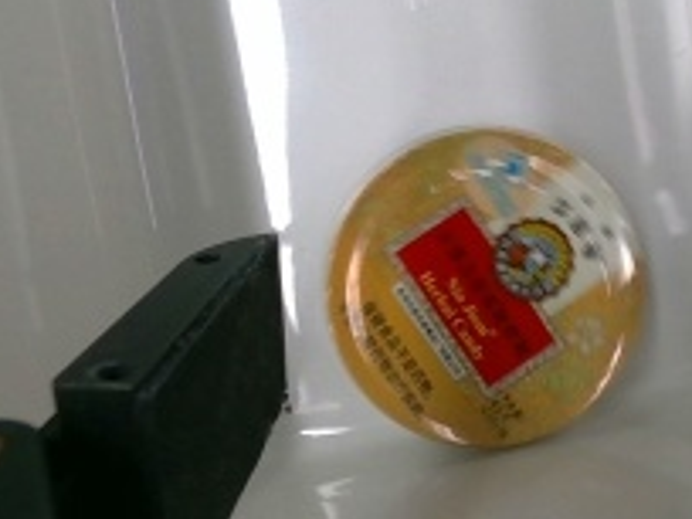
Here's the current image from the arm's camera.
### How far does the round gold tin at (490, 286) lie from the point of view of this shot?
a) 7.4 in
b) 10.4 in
a

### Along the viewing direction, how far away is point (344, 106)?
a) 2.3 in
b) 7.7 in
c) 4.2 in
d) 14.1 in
b

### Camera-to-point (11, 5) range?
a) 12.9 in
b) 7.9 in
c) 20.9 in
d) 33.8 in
b

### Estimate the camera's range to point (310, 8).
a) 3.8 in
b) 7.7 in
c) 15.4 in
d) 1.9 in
b

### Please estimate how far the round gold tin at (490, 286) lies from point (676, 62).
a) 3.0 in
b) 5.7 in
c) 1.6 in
a

